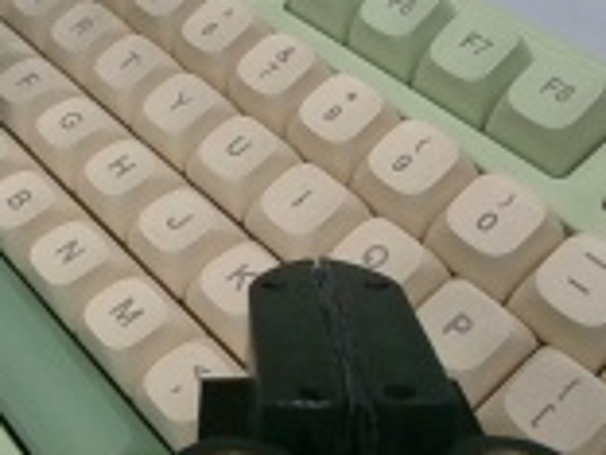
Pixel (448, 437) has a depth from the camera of 7.5 cm.
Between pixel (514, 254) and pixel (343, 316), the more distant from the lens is pixel (514, 254).
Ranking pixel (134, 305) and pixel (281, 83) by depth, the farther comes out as pixel (281, 83).
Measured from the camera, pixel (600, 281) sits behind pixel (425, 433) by 6.0 cm.
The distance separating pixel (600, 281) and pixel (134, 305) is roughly 7.7 cm.
